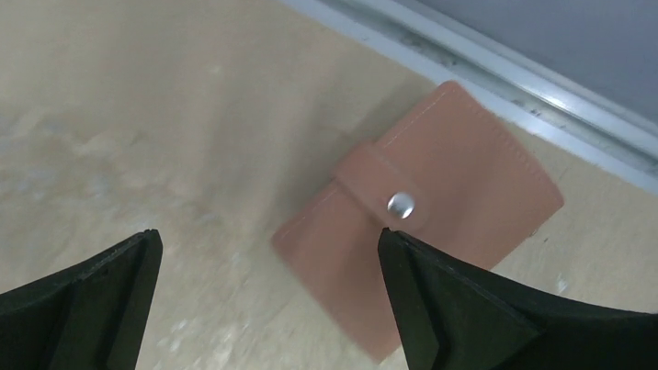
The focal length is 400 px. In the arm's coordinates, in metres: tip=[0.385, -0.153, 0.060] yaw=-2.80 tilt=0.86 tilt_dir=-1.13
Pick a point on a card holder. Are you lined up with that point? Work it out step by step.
Card holder: pixel (438, 208)
Spot straight below the gripper: (282, 216)
Gap right in the picture ≈ 0.070 m
Gap up in the picture ≈ 0.006 m
Picture right, in the arm's axes = (cos(yaw), sin(yaw)) = (cos(-2.80), sin(-2.80)) = (-0.942, -0.335)
Picture up, in the arm's axes = (-sin(yaw), cos(yaw)) = (0.335, -0.942)
Move = gap right × picture right + gap up × picture up = 0.070 × (-0.942, -0.335) + 0.006 × (0.335, -0.942) = (-0.064, -0.029) m
Target = tip + move = (0.385, -0.153) + (-0.064, -0.029) = (0.321, -0.182) m
Distance to move = √((-0.064)² + (-0.029)²) = 0.070 m
Lined up (within 0.02 m)? 0.070 ≥ 0.02, so no
